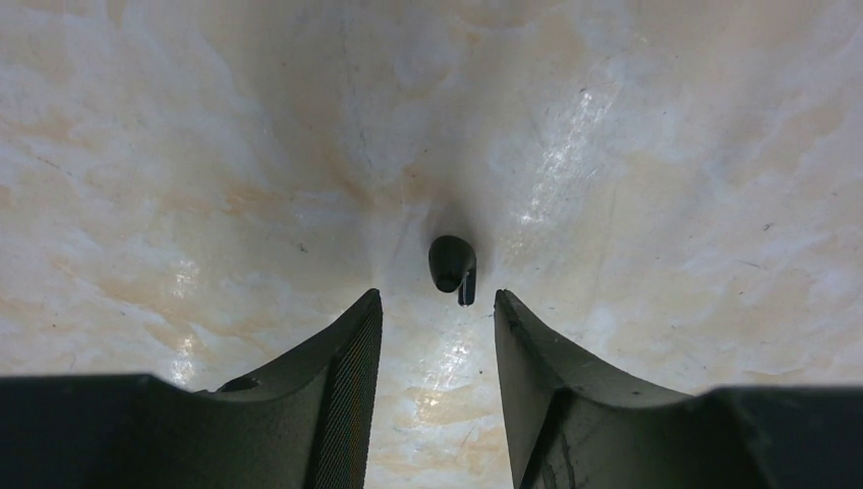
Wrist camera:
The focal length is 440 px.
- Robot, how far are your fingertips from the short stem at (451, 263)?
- 0.6 in
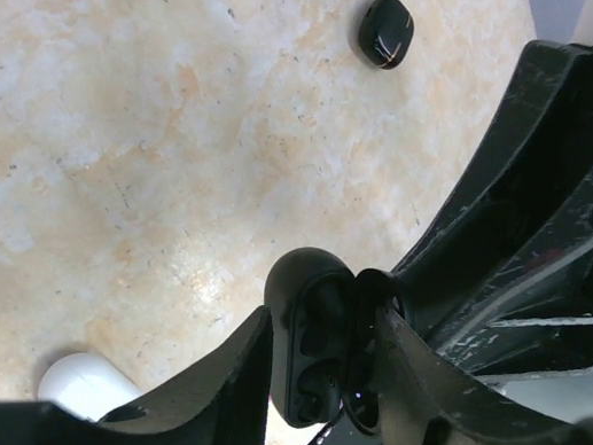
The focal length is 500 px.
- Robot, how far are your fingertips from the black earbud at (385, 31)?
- 12.2 in
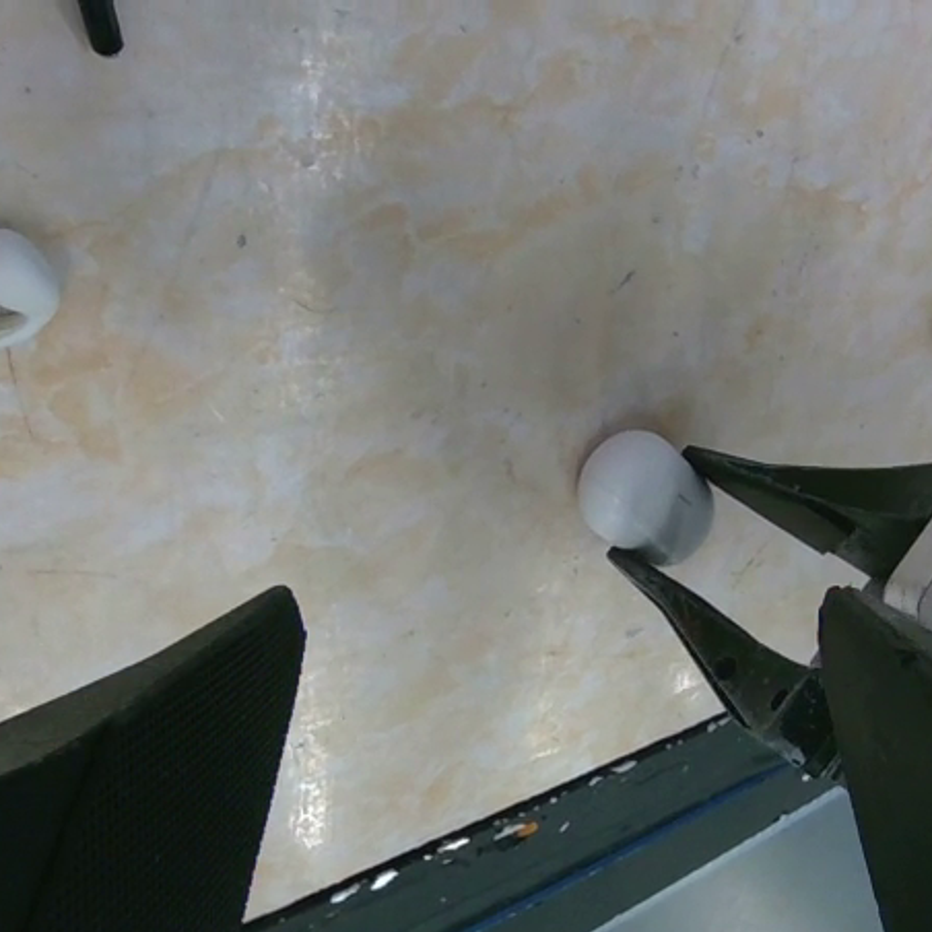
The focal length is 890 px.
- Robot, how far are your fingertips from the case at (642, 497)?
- 6.5 in
